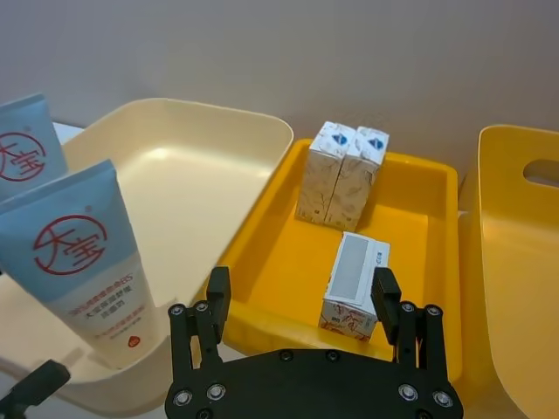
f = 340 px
Does the gap between the lens and the spot at (x=165, y=14) exceed 0.93m?
no

depth from camera for the spot at (x=532, y=148)
In metres, please.
0.34

Going by depth from the camera, is the spot at (x=406, y=312) the nearer one relative to the spot at (x=300, y=117)?
yes

Please tell me the depth of the spot at (x=490, y=309) as seen from the camera. In metres, please.
0.32

Which lies at the greater depth: the spot at (x=531, y=165) or the spot at (x=438, y=335)?
spot at (x=531, y=165)

Please compute the straight-line distance between the spot at (x=490, y=309) and the spot at (x=438, y=335). In metres, please.
0.23

What is the Euclidean distance between the spot at (x=165, y=14) and the spot at (x=406, y=312) in metres?
0.42

